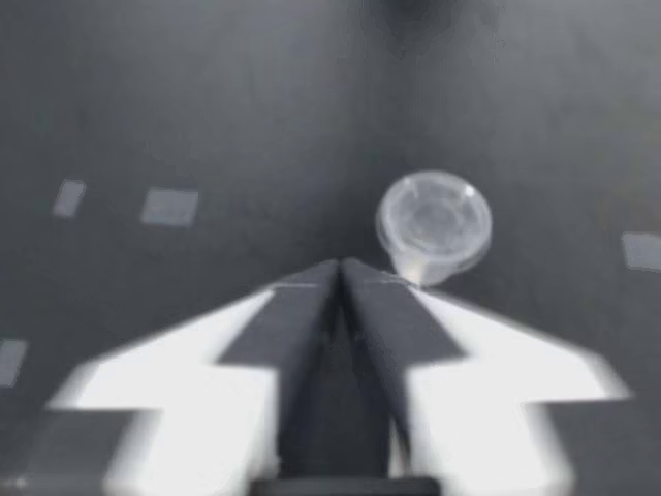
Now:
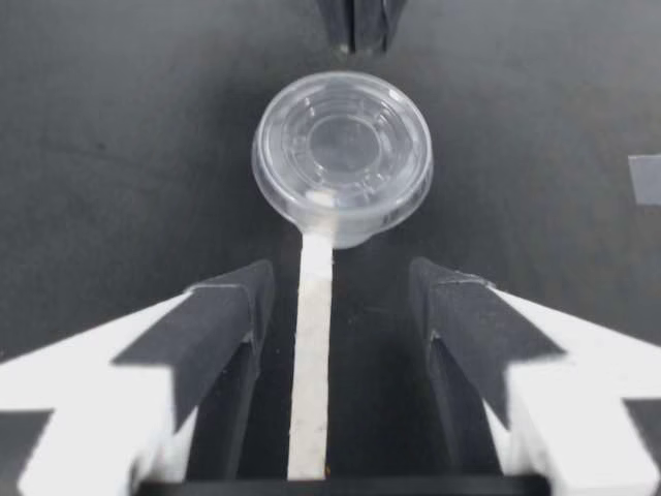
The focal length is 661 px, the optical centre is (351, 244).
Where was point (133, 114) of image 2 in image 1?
[287, 187]
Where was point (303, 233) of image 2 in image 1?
[398, 268]
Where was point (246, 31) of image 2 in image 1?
[359, 136]
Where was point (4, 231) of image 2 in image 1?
[208, 258]
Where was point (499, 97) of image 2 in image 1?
[528, 187]
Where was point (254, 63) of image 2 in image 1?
[365, 157]
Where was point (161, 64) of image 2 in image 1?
[304, 155]
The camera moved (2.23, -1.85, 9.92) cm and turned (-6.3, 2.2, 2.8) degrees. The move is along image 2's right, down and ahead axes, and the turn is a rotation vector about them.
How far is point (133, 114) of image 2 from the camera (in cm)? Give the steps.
Match in image 1: (287, 187)
Lens distortion: small
Corrected for the turn = (287, 187) rotated by (6.3, -2.2, -2.8) degrees = (255, 116)
Parallax in x = 255 - 133 = 122 px
Pixels from centre = 255 - 351 = -96 px
Depth = (focal length * move right - pixels from centre * move ahead) / parallax = (661 * 2.23 - (-96) * 9.92) / 122 = (1474.03 - (-952.32)) / 122 = 2426.35 / 122 = 19.9 cm
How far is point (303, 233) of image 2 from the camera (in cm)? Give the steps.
Match in image 1: (398, 268)
Lens distortion: small
Corrected for the turn = (398, 268) rotated by (6.3, -2.2, -2.8) degrees = (372, 194)
Parallax in x = 372 - 303 = 69 px
Pixels from centre = 372 - 351 = 21 px
Depth = (focal length * move right - pixels from centre * move ahead) / parallax = (661 * 2.23 - 21 * 9.92) / 69 = (1474.03 - 208.32) / 69 = 1265.71 / 69 = 18.3 cm
